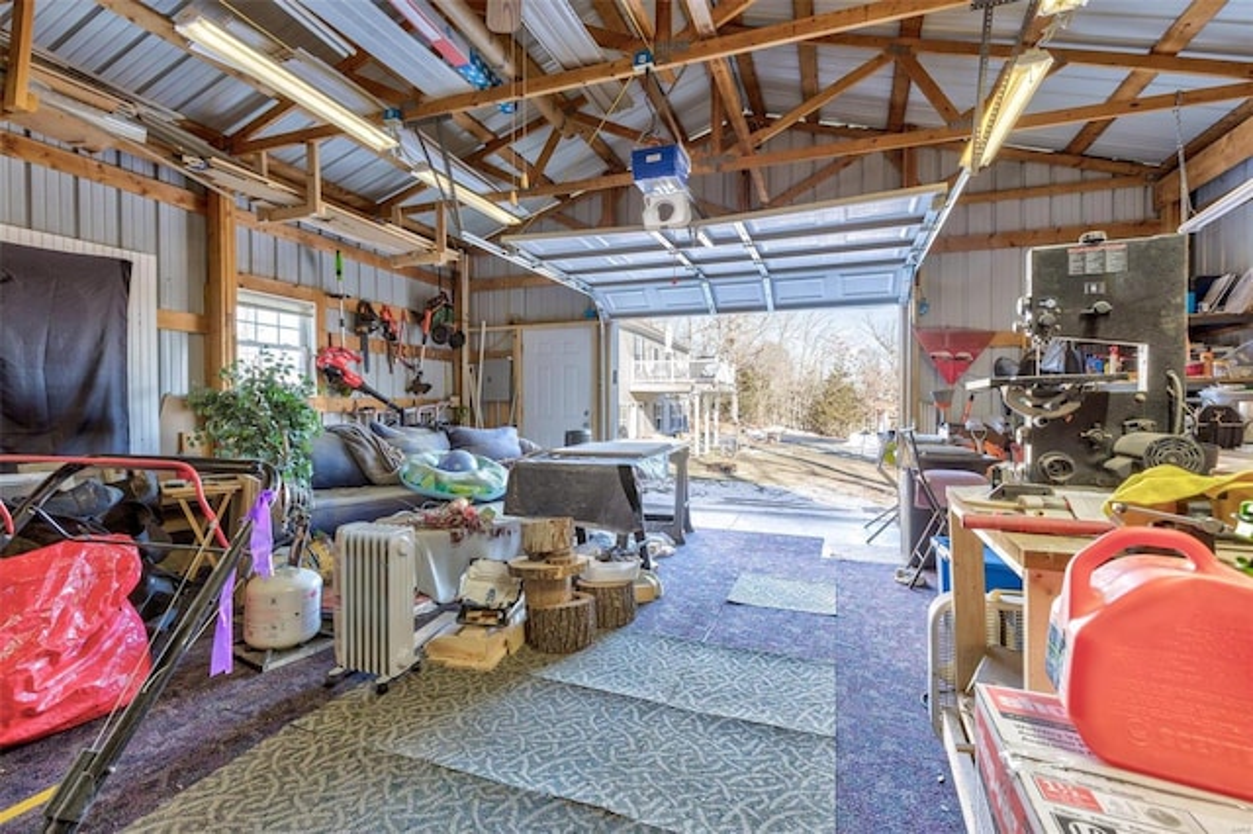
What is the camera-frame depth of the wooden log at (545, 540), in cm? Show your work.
Opposite edges: (521, 538), (575, 538)
Real span parallel to the image plane ≈ 29.7 cm
Apparent span = 575 - 521 = 54 px
Focal length ≈ 560 px
Distance = focal length × real span / apparent span = 560 × 29.7 / 54 = 308.0 cm
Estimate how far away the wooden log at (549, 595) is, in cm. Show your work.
Opposite edges: (524, 593), (574, 591)
Real span parallel to the image plane ≈ 26.5 cm
Apparent span = √((574 - 524)² + (593 - 591)²) = 50 px
Distance = focal length × real span / apparent span = 560 × 26.5 / 50 = 296.8 cm
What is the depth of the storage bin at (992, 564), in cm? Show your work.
Opposite edges: (937, 579), (1021, 578)
Real span parallel to the image plane ≈ 33.6 cm
Apparent span = √((1021 - 937)² + (579 - 578)²) = 84 px
Distance = focal length × real span / apparent span = 560 × 33.6 / 84 = 224.0 cm
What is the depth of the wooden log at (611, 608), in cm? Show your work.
Opposite edges: (578, 588), (635, 588)
Real span parallel to the image plane ≈ 33.1 cm
Apparent span = 635 - 578 = 57 px
Distance = focal length × real span / apparent span = 560 × 33.1 / 57 = 325.2 cm
